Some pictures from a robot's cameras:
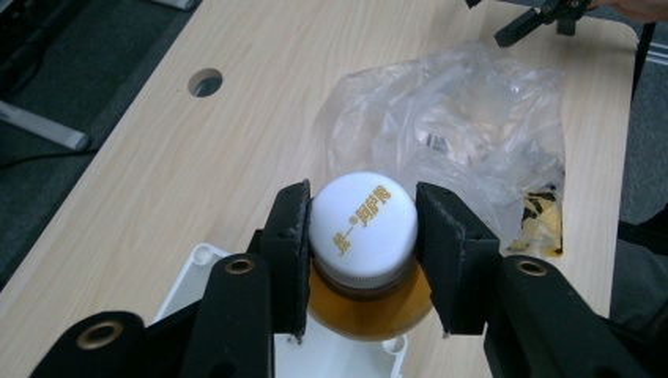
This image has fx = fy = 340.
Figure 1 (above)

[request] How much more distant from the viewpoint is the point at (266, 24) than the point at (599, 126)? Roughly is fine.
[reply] 4 in
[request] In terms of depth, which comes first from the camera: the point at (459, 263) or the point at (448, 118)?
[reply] the point at (459, 263)
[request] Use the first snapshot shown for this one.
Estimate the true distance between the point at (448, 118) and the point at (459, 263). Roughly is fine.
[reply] 13 in
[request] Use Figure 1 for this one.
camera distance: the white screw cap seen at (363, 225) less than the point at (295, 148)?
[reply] yes
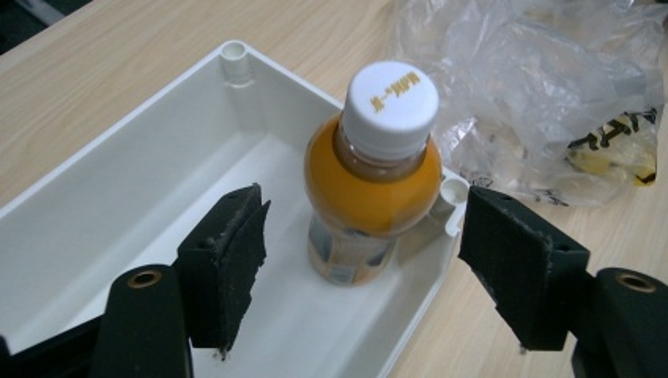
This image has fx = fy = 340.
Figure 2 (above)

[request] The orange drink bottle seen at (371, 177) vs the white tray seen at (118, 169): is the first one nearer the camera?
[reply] yes
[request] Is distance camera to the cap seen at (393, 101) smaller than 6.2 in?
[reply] yes
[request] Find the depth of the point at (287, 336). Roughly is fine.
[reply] 9 in
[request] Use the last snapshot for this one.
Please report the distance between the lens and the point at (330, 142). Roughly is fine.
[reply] 5 in
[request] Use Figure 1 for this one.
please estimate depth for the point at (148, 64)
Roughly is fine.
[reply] 56 in
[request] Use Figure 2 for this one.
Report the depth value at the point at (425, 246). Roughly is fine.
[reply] 8 in
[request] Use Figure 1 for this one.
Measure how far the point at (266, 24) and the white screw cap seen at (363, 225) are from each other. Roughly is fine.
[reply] 19 in
